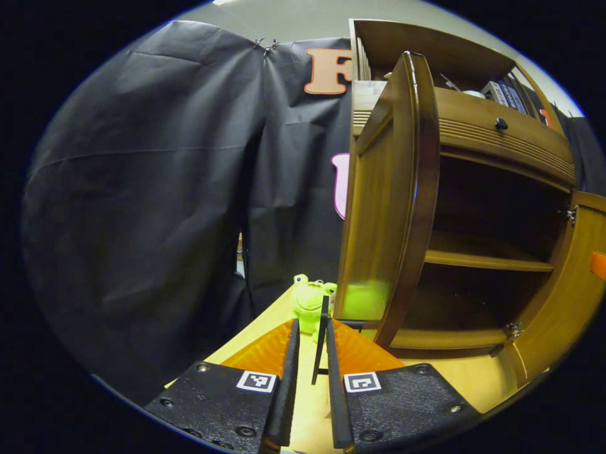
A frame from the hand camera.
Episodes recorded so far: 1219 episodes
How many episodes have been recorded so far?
1219 episodes
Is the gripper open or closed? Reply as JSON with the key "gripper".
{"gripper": "open"}
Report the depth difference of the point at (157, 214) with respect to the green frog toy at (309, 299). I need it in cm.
-12.5
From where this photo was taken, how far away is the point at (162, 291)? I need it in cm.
41.1
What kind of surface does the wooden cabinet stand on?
The cabinet stands on a pale yellowish surface.
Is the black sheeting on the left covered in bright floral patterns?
No, the black sheeting is plain.
